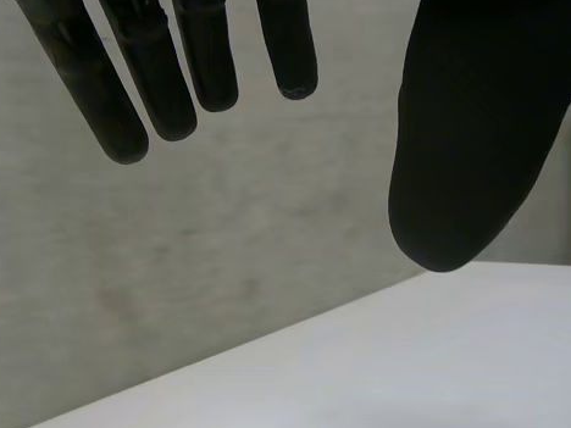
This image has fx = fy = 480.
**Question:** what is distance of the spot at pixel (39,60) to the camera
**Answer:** It's about 54 cm away.

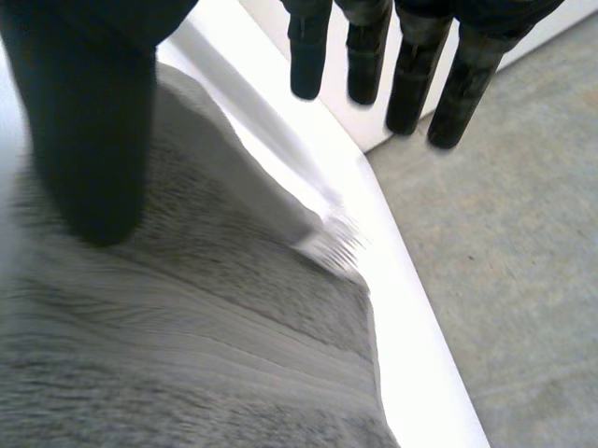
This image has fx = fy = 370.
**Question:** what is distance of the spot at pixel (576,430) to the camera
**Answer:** It's about 49 cm away.

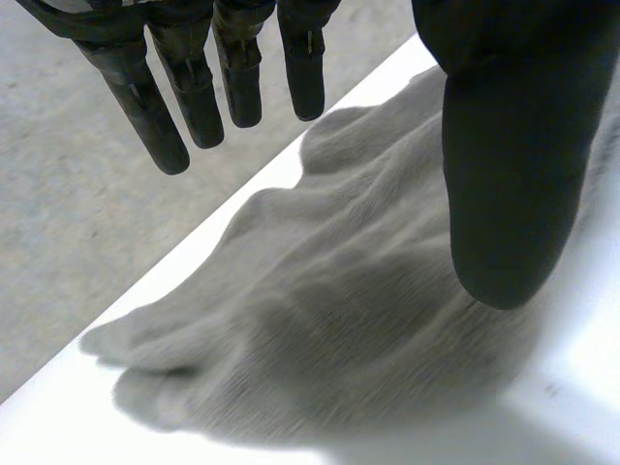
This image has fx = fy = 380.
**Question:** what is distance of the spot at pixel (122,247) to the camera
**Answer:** It's about 62 cm away.

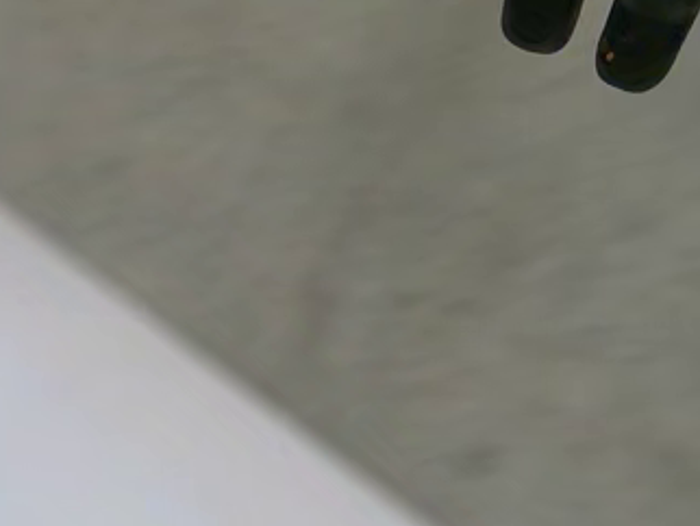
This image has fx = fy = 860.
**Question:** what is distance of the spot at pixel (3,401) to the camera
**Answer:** It's about 58 cm away.

